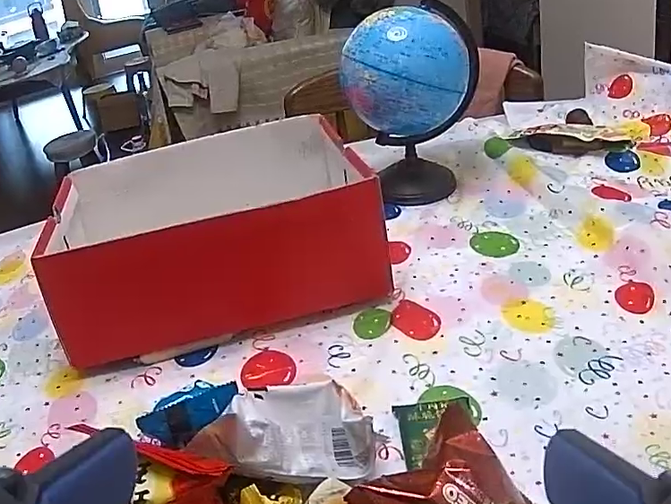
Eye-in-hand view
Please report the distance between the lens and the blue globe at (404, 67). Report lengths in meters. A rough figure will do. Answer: roughly 0.62 meters
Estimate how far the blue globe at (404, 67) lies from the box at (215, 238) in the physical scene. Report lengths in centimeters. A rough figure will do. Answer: roughly 27 centimeters
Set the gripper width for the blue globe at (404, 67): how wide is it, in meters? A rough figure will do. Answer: roughly 0.13 meters
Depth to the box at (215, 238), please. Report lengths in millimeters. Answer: roughly 492 millimeters
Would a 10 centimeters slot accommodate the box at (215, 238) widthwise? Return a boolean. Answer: false
